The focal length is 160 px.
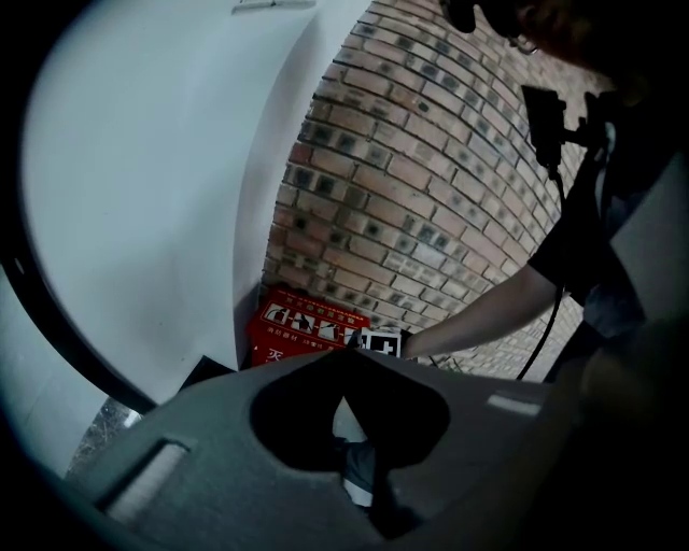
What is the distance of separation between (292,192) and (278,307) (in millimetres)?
342

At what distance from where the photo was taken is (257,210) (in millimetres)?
351

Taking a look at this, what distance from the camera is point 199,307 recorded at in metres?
0.405

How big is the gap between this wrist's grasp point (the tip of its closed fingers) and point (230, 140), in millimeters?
364

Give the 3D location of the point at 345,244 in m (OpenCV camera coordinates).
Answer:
(0.002, -0.083, 0.480)

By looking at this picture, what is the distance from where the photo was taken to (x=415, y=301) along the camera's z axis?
1.857 feet

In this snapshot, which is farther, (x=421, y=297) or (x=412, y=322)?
(x=412, y=322)

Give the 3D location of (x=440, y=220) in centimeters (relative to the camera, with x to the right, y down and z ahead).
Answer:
(28.1, -15.4, 42.2)

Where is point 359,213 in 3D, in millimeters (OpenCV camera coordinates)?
(40, -163, 432)

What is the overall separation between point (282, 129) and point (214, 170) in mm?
168

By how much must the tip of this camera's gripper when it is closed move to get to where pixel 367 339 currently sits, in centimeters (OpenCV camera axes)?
(3.4, 6.8, 17.0)

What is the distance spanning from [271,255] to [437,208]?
1.741ft

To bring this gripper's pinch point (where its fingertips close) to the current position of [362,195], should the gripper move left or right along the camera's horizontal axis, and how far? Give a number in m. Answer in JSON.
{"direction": "right", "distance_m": 0.040}

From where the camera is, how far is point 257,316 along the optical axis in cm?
41.7

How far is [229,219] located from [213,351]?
605mm

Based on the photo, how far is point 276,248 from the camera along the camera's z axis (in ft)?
1.633

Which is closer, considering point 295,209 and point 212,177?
point 212,177

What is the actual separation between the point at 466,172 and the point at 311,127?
0.435m

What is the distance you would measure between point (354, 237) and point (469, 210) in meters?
0.361

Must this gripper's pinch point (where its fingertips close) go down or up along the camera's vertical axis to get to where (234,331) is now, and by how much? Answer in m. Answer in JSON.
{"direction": "down", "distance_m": 0.139}

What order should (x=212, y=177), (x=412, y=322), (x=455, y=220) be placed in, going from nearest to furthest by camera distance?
(x=212, y=177) < (x=455, y=220) < (x=412, y=322)

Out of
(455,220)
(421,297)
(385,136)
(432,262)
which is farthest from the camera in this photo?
(421,297)

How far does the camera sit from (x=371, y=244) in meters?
0.473

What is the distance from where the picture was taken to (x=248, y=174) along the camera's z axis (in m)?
0.254

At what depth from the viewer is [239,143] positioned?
0.207 meters

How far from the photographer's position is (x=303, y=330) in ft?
1.456

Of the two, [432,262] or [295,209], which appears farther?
[432,262]
